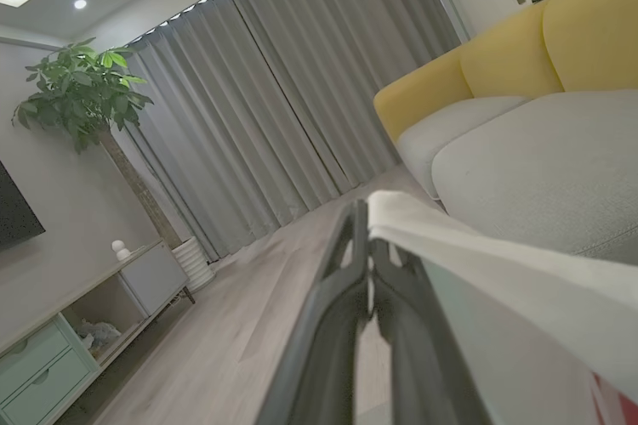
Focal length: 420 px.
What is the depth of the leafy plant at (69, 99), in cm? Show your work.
Real size ≈ 75.1 cm
Edges: (20, 122), (128, 73)
Apparent size = √((128 − 20)² + (122 − 73)²) = 119 px
Distance from the camera = focal length × real size / apparent size = 420 × 75.1 / 119 = 265.1 cm
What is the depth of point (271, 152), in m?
3.716
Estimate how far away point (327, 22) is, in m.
3.548
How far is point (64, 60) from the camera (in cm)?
274.7
